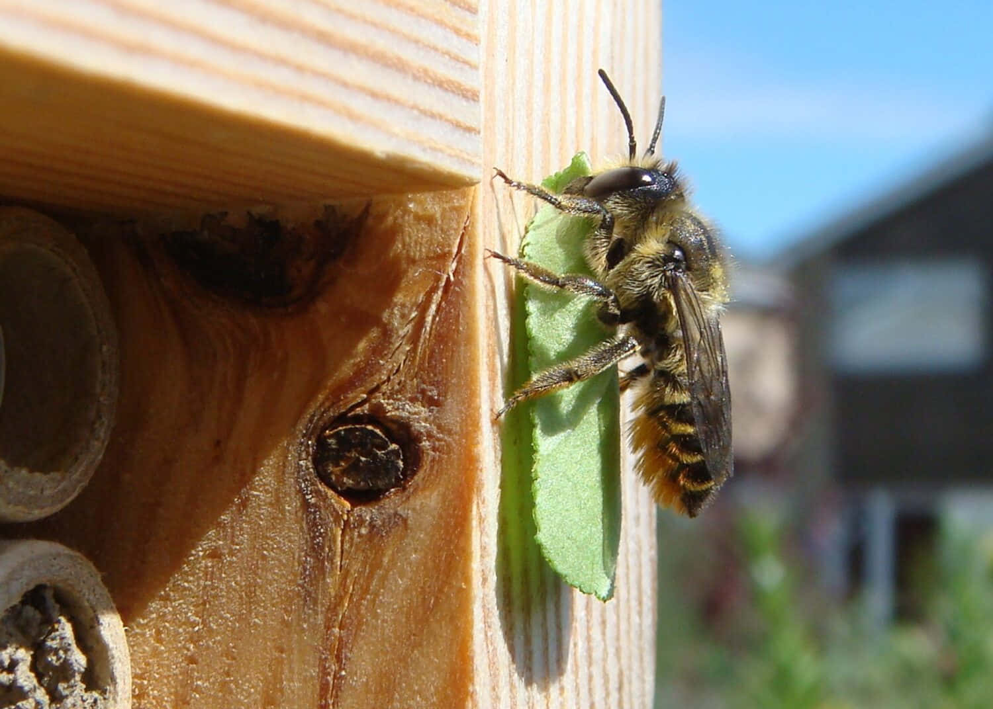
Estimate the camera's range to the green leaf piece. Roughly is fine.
2 inches
